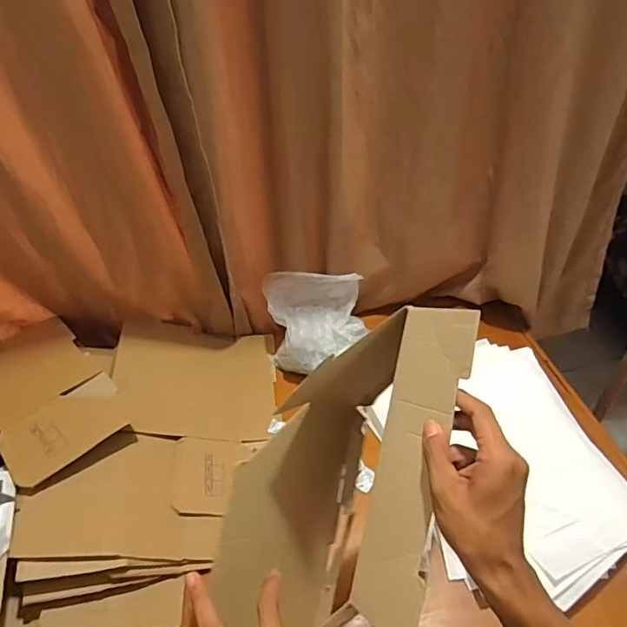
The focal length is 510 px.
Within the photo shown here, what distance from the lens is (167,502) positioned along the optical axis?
79.2 cm

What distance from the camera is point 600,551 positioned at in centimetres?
69.4

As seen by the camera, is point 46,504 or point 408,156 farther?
point 408,156

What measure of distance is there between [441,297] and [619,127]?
464 mm

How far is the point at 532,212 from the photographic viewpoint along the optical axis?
34.59 inches

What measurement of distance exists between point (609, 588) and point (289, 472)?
554mm

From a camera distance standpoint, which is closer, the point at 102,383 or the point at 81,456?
the point at 81,456

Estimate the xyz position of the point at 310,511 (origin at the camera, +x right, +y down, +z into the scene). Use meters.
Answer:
(-0.003, 0.220, 0.560)

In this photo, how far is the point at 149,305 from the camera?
3.328 ft

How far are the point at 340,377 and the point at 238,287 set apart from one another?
534 mm

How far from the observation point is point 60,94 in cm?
66.2

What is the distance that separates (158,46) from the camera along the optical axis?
2.087 ft

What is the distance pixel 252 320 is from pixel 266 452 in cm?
63.5

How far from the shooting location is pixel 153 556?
730 millimetres

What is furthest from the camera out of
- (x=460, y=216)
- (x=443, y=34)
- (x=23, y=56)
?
(x=460, y=216)

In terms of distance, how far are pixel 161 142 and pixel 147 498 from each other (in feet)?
1.792

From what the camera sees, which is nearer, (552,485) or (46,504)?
(46,504)

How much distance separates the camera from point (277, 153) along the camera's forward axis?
0.822 m

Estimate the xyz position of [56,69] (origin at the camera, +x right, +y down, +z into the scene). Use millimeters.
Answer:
(-326, -310, 643)

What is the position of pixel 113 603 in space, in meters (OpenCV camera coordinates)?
(-0.285, 0.412, 0.719)

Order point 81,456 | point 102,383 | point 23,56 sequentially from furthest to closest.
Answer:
point 102,383 → point 81,456 → point 23,56

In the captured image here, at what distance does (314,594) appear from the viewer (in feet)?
1.873

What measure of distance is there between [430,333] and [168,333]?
0.731 m
